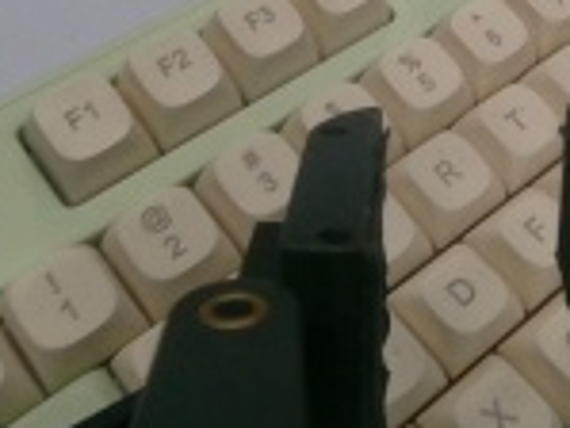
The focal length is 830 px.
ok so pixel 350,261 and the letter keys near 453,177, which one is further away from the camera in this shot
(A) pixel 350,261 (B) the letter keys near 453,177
(B) the letter keys near 453,177
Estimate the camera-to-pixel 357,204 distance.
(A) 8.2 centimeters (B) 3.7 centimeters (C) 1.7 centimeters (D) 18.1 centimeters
(A) 8.2 centimeters
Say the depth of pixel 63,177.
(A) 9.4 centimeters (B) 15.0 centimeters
(B) 15.0 centimeters
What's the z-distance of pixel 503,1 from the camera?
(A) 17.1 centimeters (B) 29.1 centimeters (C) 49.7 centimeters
(A) 17.1 centimeters
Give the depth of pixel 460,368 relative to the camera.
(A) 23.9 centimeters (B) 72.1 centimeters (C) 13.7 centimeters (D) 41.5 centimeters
(C) 13.7 centimeters
